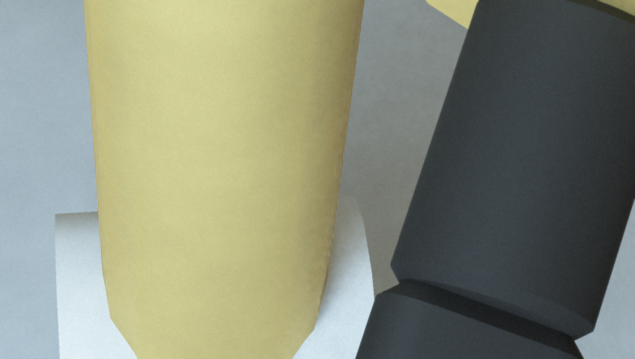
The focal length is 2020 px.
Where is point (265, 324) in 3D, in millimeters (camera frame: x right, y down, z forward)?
(-18, 49, 687)

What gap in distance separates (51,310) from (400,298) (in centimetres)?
53.0

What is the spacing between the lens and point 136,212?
2.062 feet

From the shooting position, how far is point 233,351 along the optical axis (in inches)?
27.36

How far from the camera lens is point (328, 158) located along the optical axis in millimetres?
621

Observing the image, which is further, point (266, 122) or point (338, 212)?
point (338, 212)

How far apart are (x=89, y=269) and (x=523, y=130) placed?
335 mm

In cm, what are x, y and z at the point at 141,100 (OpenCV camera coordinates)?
(-5.0, -2.2, 57.1)

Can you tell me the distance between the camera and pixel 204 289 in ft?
2.153

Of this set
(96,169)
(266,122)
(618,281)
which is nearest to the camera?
(266,122)

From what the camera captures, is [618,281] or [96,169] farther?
[618,281]

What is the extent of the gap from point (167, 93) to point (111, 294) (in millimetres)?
160

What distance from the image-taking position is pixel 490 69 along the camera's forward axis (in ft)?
1.419

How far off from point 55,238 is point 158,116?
17.9 cm

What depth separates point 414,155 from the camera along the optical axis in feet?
3.303

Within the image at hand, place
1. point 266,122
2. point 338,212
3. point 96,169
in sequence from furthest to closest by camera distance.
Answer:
point 338,212 > point 96,169 > point 266,122

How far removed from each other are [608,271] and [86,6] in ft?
0.671

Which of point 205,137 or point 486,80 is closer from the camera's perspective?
point 486,80

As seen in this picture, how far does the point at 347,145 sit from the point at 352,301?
11.16 inches

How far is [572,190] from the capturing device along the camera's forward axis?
16.65 inches

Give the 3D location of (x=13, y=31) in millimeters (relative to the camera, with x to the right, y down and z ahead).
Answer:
(-159, -78, 1051)

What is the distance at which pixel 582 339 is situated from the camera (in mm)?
938

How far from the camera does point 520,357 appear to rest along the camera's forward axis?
1.401 feet
